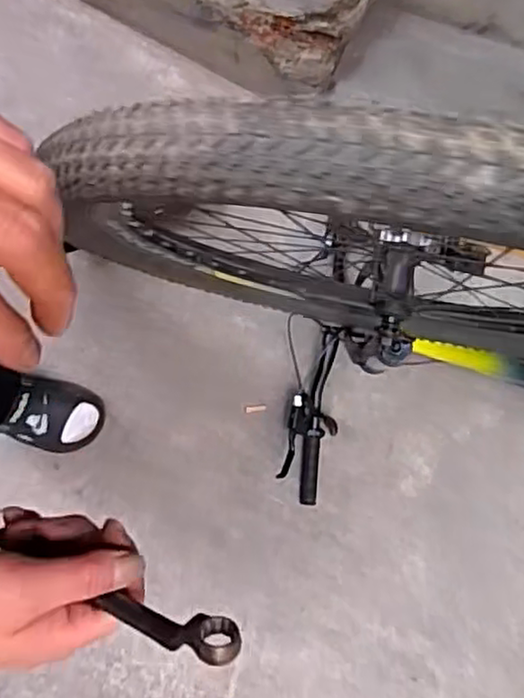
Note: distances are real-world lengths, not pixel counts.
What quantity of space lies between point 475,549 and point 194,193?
3.683 feet

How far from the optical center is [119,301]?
1307 millimetres

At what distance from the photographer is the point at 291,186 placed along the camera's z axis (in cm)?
31.9

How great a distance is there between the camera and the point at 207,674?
125.6cm

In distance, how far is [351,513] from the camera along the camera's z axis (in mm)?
1318

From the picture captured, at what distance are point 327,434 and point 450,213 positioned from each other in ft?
3.349

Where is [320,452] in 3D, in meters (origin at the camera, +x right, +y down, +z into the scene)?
(0.111, 0.177, 1.310)

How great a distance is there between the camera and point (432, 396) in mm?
1320

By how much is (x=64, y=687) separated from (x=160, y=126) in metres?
1.096

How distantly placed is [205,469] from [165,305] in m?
0.316

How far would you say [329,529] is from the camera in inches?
51.83

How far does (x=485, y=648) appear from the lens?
1307 millimetres

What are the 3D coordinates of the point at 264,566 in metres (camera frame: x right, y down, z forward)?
(0.006, 0.372, 1.303)

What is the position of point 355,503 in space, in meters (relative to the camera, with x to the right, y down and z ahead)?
(0.175, 0.268, 1.318)

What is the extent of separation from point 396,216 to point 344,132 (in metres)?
0.047

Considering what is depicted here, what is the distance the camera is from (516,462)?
1311mm

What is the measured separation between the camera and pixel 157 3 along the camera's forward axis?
1.180 m
